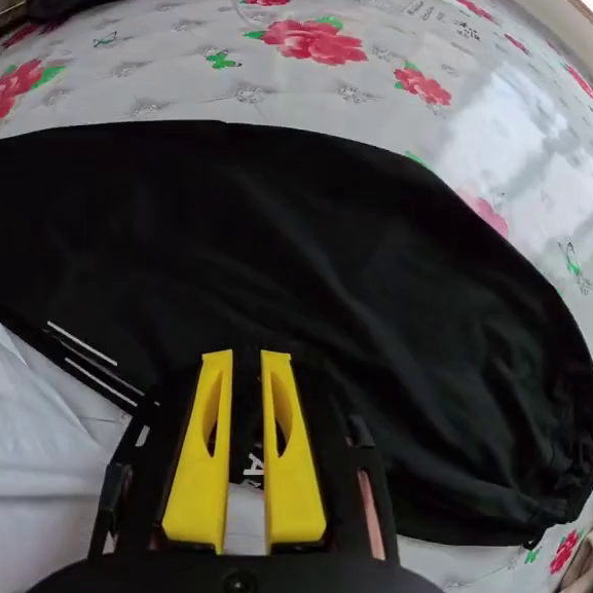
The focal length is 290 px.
[INFO] depth at the spot at pixel [294, 221]: 32.6 cm
[INFO] the spot at pixel [224, 251] depth from viewpoint: 30.6 cm
[INFO] the spot at pixel [482, 458] depth from viewpoint: 27.6 cm
[INFO] depth reading for the spot at pixel [111, 139]: 31.9 cm
[INFO] direct distance the spot at pixel [224, 251]–the spot at pixel [294, 221]: 8.4 cm
